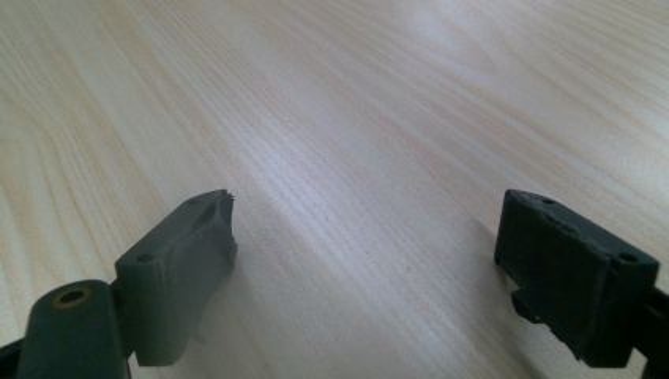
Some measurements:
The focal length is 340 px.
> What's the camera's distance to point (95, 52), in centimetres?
Maybe 14.8 cm.
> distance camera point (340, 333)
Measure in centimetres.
Estimated at 9.3 cm.
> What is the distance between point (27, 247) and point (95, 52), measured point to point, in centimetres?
I'd say 8.8 cm.
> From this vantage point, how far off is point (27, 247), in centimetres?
Roughly 10.5 cm.
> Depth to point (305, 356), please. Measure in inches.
Maybe 3.6 in.
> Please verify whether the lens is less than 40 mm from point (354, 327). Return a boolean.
false
